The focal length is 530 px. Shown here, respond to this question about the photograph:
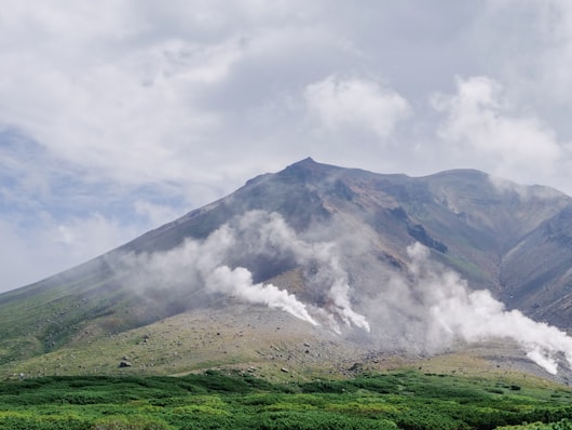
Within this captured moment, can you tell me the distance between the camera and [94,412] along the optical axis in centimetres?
5637

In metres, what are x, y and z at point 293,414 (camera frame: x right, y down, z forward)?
(0.91, 20.36, 52.77)

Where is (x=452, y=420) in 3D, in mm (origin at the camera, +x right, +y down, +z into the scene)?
(15804, 19525, 47709)

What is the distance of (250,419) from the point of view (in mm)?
50294

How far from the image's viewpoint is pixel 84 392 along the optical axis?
78.8 meters

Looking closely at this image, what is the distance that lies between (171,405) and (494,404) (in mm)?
42476

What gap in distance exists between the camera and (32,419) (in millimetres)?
49420

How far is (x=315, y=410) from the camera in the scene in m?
58.4

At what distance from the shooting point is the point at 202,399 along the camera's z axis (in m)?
71.0

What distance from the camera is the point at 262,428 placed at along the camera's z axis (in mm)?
47089

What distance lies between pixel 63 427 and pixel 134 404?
20193 mm

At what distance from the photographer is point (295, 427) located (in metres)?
46.2

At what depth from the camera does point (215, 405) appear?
64232mm

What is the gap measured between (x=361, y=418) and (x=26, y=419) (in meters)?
30.6

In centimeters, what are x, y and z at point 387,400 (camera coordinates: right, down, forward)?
(1436, 2596, 7131)
